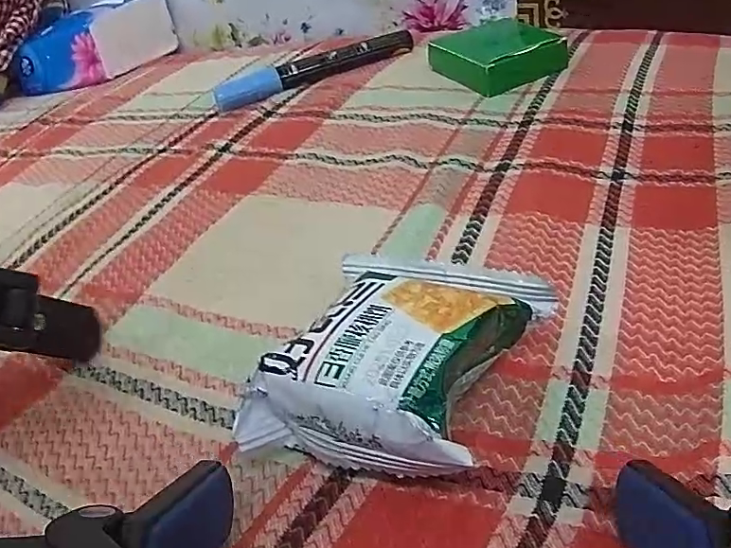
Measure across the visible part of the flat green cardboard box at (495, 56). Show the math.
Physical size ≈ 7.1 cm
Opposite edges: (441, 75), (558, 35)
Size in the image = √((558 − 441)² + (75 − 35)²) = 124 px
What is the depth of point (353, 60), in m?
0.429
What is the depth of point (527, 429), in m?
0.174
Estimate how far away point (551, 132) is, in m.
0.318
